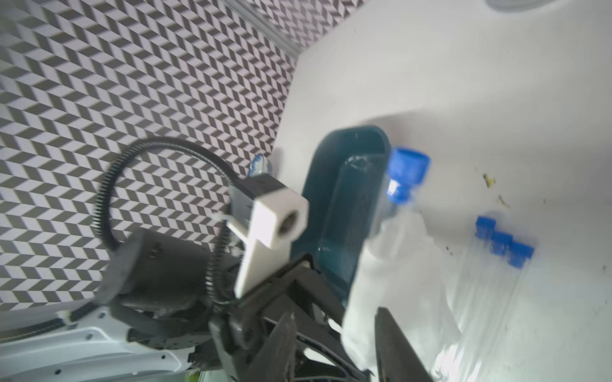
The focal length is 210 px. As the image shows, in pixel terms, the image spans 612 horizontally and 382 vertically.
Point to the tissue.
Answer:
[373, 280]

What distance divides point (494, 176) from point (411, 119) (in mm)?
135

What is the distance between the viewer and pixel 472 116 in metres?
0.251

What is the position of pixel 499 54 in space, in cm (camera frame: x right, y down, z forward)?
(20.6, -15.5, 24.5)

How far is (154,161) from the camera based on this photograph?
22.13 inches

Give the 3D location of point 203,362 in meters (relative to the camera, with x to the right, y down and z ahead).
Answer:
(-0.145, 0.192, 0.268)

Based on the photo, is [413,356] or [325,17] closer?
[413,356]

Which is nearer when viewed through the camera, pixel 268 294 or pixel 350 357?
pixel 350 357

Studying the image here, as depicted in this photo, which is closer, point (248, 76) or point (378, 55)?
point (378, 55)

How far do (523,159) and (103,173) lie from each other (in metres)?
0.771

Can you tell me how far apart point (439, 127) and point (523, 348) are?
0.748 ft

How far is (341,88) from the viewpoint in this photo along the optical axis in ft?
1.543

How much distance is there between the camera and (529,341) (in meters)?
0.176

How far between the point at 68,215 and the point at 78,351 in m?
0.436

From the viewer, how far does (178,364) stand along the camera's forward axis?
27.4 centimetres

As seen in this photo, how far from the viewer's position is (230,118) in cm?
65.5

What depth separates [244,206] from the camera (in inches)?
5.41

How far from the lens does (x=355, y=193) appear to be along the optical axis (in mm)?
360
